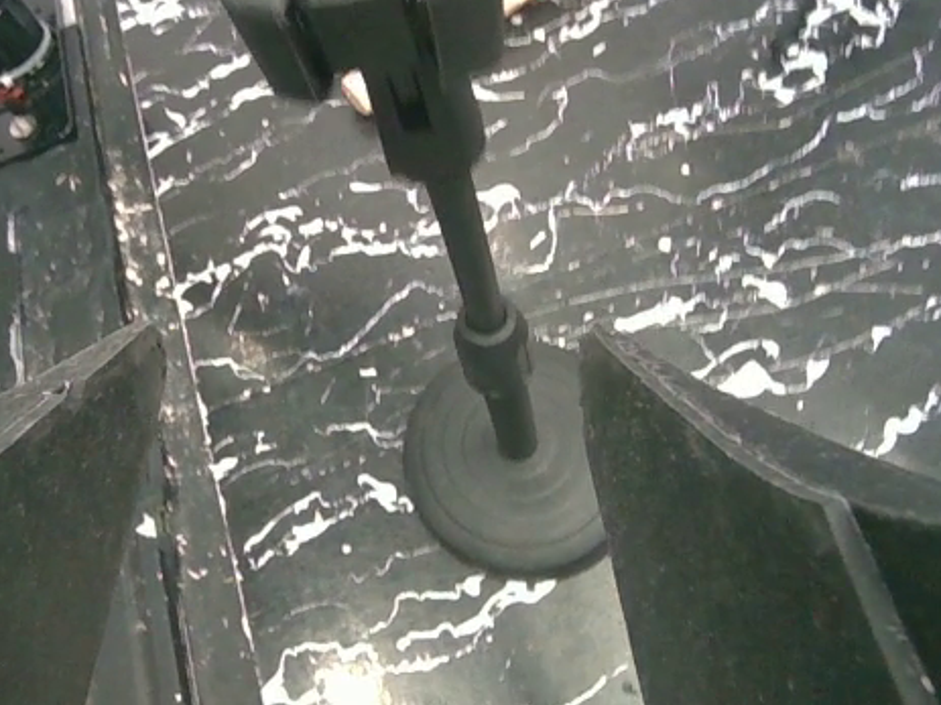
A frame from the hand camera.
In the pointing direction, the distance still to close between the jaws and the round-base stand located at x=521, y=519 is 1.9 inches.
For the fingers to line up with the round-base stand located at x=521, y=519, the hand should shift 2.5 inches right.
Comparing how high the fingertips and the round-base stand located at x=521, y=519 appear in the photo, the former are higher.
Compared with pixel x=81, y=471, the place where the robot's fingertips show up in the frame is higher.
